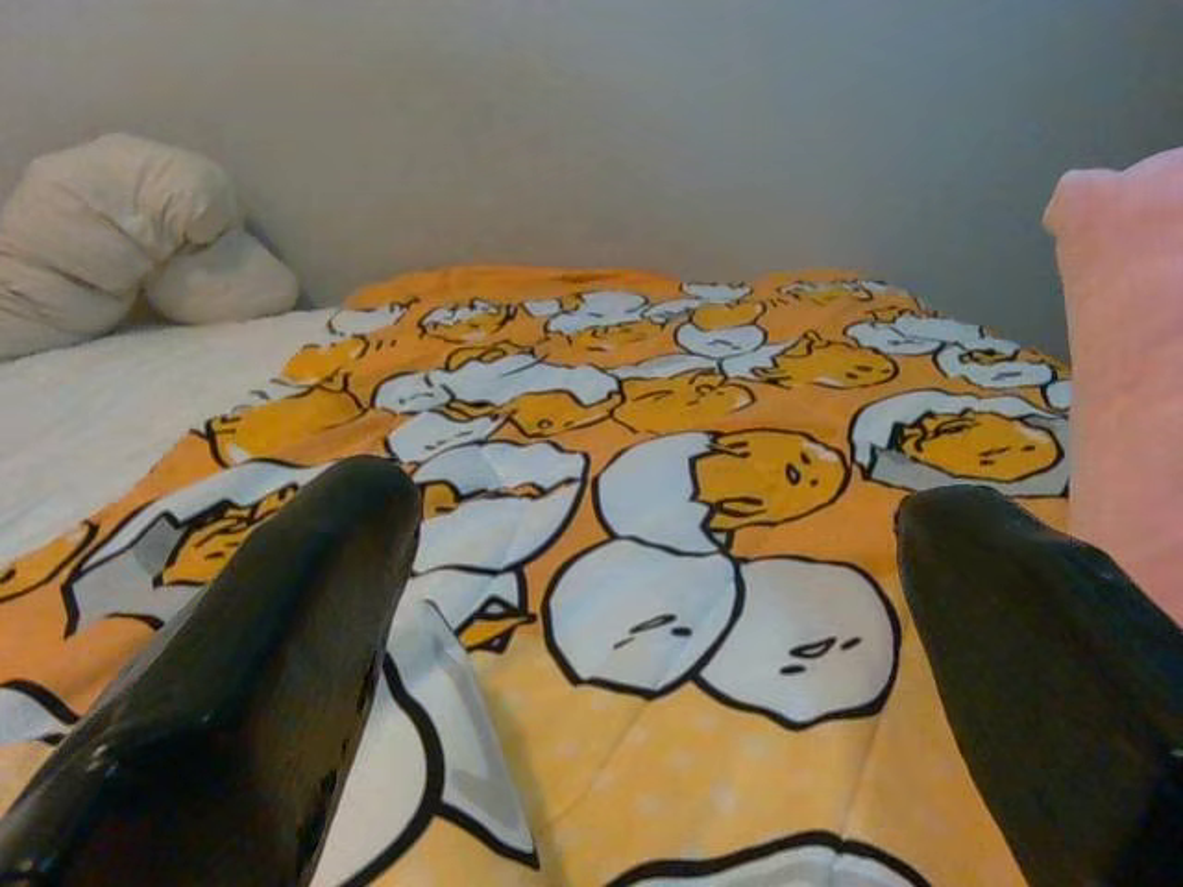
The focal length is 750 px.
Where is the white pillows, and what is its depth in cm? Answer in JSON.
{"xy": [130, 239], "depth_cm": 100.6}
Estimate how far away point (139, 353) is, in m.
0.97
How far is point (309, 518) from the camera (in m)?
0.08
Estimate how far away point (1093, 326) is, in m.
0.28
